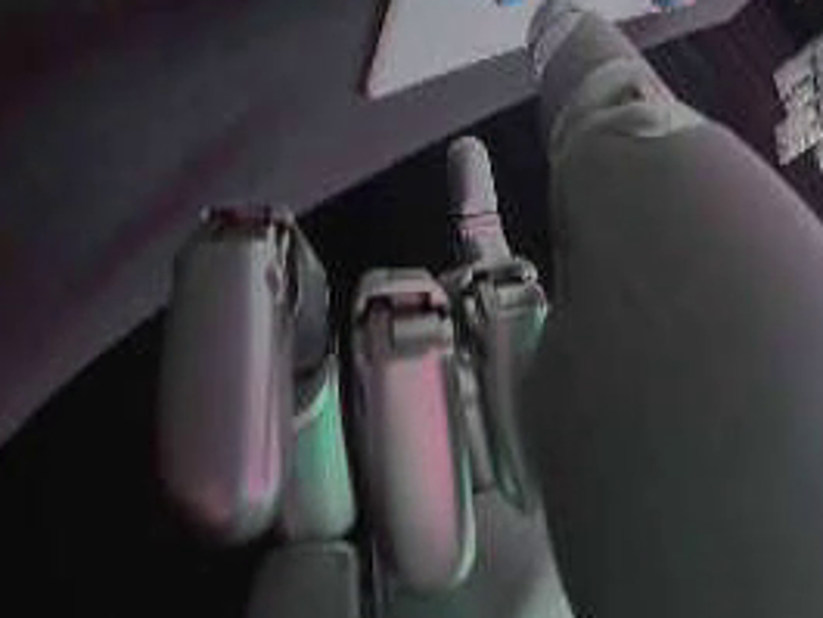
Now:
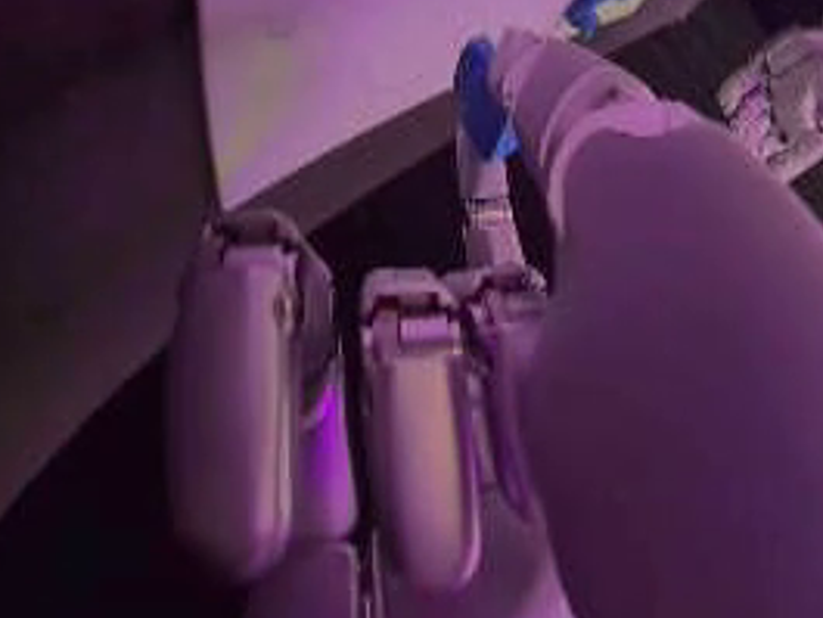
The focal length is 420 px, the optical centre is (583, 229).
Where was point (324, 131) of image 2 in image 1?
[464, 44]
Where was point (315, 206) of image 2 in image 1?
[419, 128]
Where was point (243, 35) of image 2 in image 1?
out of view
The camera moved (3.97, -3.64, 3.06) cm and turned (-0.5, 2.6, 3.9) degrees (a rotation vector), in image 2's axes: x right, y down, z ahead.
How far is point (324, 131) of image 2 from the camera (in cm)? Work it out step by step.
Match in image 1: (464, 44)
Lens distortion: too large to triangulate
Estimated depth ≈ 16.0 cm
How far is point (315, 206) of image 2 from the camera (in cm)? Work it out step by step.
Match in image 1: (419, 128)
Lens distortion: too large to triangulate
Estimated depth ≈ 22.3 cm
